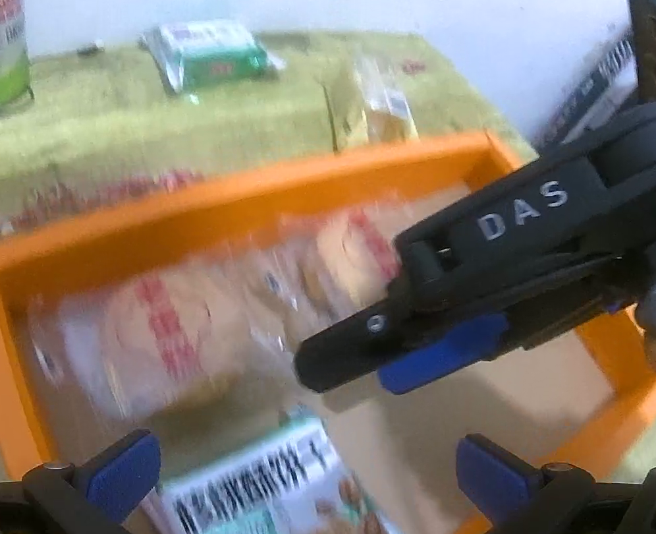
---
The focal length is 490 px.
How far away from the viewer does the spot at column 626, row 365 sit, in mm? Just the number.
321
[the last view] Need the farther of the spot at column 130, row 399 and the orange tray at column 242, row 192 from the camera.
orange tray at column 242, row 192
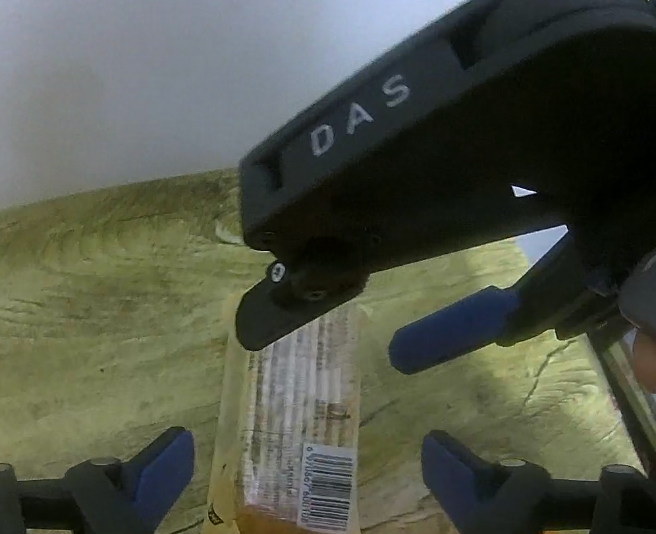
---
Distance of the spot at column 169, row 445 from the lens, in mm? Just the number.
120
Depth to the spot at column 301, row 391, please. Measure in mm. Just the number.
159
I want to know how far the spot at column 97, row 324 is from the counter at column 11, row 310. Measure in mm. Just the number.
44
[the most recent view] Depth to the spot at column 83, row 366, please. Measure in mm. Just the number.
189
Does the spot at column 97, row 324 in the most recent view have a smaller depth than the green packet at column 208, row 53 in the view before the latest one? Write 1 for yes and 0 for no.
1
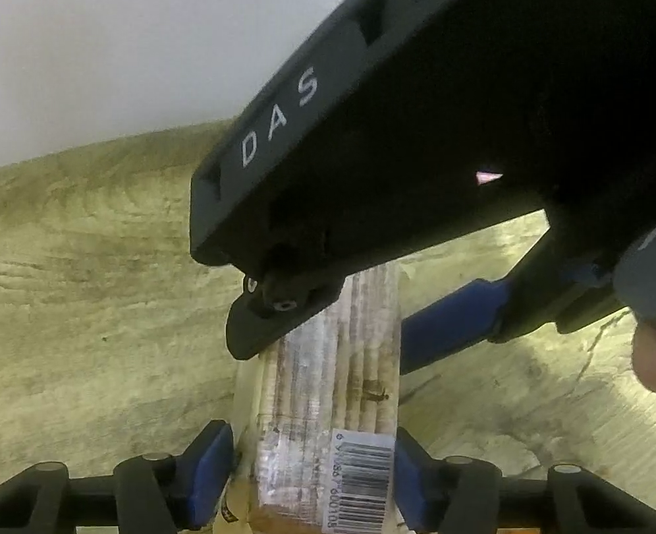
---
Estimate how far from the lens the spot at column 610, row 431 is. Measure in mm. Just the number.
195
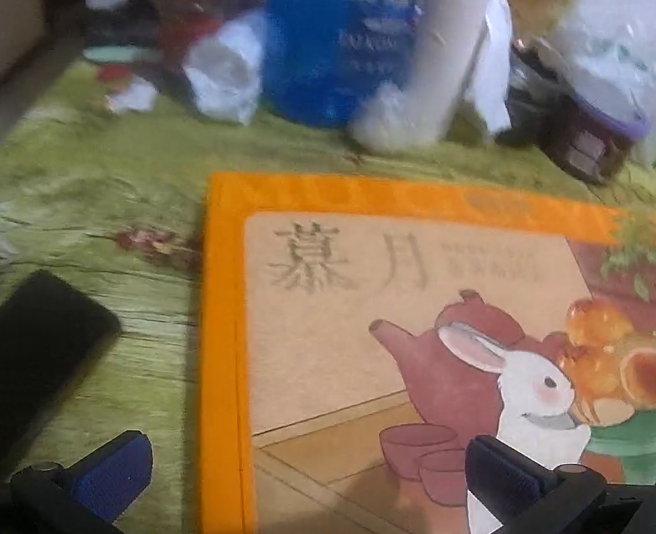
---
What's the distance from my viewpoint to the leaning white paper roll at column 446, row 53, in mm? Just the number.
360
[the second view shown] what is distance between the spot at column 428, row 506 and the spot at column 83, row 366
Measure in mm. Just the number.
160
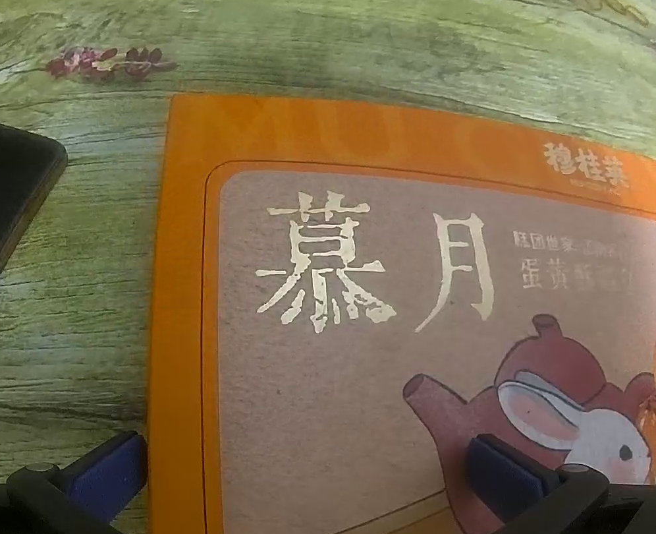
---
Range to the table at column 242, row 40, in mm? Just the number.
256
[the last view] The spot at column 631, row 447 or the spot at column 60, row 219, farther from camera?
spot at column 60, row 219
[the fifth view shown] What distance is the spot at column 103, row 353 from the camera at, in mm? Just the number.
172
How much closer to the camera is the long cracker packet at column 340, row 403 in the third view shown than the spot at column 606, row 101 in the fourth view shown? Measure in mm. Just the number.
278
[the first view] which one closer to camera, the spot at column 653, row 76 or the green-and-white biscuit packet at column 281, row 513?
spot at column 653, row 76
